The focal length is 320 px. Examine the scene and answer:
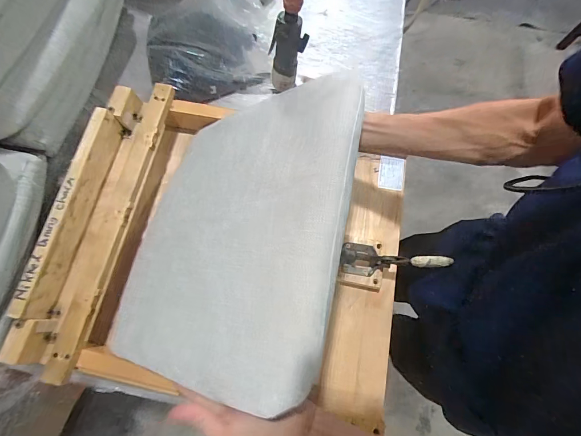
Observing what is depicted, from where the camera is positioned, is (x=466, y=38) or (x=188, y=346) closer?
(x=188, y=346)

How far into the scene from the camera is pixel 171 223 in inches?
19.94

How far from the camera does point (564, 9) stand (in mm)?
1588

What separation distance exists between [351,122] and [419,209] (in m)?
1.136

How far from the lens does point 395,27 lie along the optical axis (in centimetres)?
77.8

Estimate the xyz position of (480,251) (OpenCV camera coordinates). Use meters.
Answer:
(0.267, 0.048, 0.450)

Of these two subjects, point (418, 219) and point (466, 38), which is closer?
point (418, 219)

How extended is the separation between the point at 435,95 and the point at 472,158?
1.495 meters

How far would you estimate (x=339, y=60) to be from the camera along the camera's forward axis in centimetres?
75.2

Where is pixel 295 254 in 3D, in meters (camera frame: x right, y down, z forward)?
(0.006, 0.038, 0.328)

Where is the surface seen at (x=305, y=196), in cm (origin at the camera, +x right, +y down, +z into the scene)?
(1.5, -2.3, 34.0)

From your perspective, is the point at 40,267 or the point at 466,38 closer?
the point at 40,267

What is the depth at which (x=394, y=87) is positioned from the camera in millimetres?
744

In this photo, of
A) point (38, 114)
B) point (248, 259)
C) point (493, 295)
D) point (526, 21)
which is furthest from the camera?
point (526, 21)

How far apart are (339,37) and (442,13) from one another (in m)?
1.287

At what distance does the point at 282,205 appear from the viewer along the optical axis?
34.4cm

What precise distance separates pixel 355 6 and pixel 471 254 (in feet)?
2.199

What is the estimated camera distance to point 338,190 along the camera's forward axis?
1.132ft

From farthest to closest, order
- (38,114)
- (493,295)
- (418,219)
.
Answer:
(418,219), (38,114), (493,295)

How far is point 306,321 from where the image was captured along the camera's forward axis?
30.9 centimetres

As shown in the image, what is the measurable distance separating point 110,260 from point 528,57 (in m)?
2.026

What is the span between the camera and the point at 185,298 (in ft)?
1.299

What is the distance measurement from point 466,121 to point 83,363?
651mm
